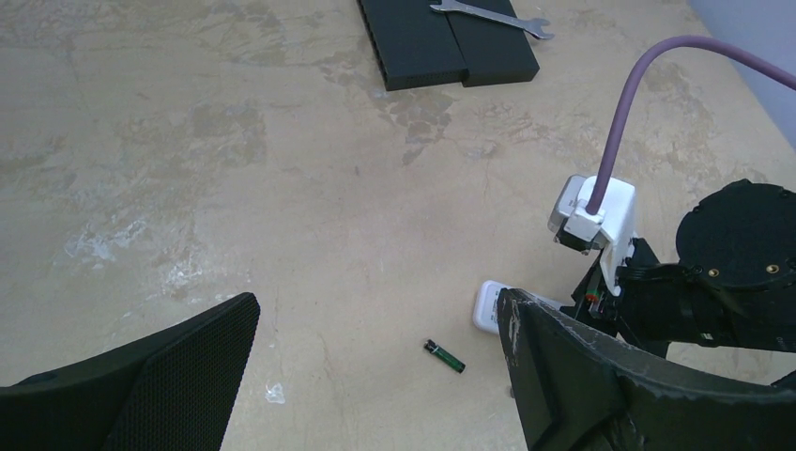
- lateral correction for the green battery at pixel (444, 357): right
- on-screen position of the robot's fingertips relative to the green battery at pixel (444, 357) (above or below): above
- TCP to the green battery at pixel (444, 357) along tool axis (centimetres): 8.3
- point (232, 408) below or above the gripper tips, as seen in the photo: below
